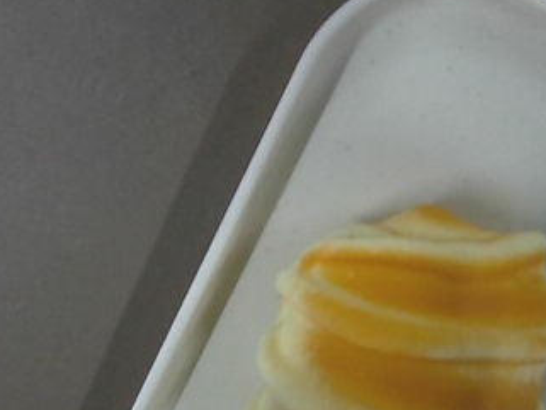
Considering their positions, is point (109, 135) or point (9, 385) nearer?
point (109, 135)

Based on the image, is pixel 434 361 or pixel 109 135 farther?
pixel 109 135

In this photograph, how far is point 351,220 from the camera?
0.611 feet

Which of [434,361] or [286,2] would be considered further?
[286,2]

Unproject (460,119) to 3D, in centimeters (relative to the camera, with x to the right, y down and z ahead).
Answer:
(4.2, -1.9, 17.8)

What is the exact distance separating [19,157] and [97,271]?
3.3 cm

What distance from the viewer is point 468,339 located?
0.498ft

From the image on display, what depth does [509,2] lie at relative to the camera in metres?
0.167

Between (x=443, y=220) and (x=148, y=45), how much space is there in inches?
3.01

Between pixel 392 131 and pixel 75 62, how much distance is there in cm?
7.4

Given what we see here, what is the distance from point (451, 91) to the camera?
176 mm

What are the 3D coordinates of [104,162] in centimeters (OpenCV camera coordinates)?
(-4.0, -1.0, 18.9)

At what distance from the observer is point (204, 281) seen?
18.9cm

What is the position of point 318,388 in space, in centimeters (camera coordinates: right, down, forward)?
(0.9, 3.7, 15.6)

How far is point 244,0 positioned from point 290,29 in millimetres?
12

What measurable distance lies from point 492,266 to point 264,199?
0.056 meters

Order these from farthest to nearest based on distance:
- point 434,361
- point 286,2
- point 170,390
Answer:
point 170,390 > point 286,2 > point 434,361

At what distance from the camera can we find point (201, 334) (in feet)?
0.643

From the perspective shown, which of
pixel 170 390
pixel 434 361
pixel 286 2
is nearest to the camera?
pixel 434 361

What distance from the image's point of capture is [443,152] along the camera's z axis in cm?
18.1

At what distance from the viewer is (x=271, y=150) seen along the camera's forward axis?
17.8 cm

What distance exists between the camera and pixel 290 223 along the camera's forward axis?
0.187m
